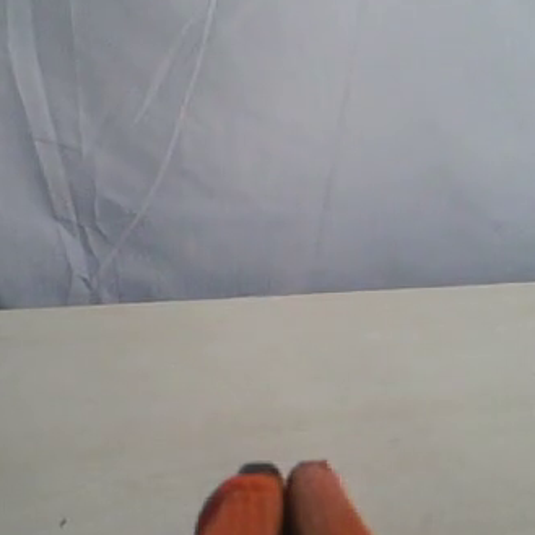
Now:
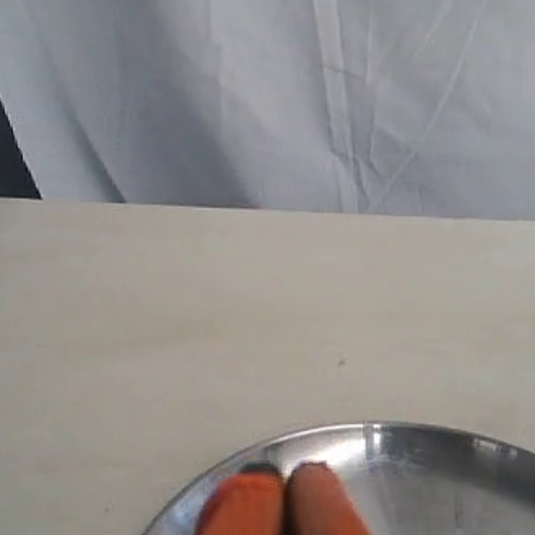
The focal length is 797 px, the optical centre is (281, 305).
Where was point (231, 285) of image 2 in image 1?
out of view
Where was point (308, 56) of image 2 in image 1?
[16, 131]
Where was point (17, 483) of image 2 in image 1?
out of view
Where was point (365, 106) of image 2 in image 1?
[84, 176]
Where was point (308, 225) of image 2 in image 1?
[30, 329]
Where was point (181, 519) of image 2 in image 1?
out of view
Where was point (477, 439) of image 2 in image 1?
out of view
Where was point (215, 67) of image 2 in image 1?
out of view
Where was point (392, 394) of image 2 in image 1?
out of view
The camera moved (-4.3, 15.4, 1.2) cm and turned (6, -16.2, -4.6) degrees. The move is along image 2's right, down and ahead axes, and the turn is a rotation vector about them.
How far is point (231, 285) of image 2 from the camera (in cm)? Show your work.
Same point in image 1: out of view, so can't triangulate
Estimated depth ≈ 59.9 cm
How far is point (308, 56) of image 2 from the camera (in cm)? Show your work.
Same point in image 1: (16, 131)
Lens distortion: small
With the camera's turn undone = (16, 131) rotated by (-6, 16.2, 4.6) degrees = (263, 213)
Parallax in y = 213 - 56 = 157 px
Pixels from centre = 213 - 305 = -92 px
Depth = (focal length * move down - pixels from centre * move ahead) / parallax = (797 * 15.4 - (-92) * 1.2) / 157 = (12273.8 - (-110.4)) / 157 = 12384.2 / 157 = 78.9 cm
